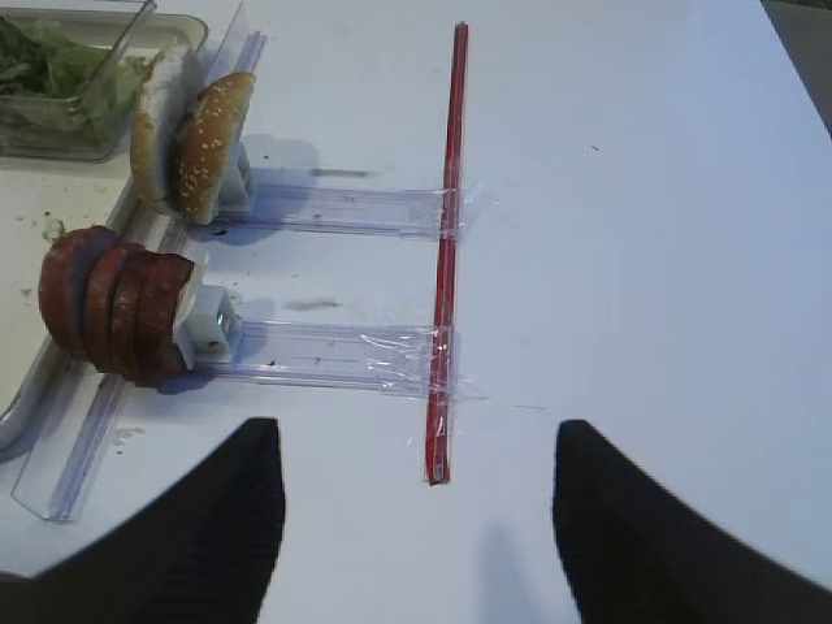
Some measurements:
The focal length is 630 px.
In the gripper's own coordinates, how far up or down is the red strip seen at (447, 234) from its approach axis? 3.7 cm down
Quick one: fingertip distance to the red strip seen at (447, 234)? 28.4 cm
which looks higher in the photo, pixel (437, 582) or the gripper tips the gripper tips
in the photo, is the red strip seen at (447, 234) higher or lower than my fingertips higher
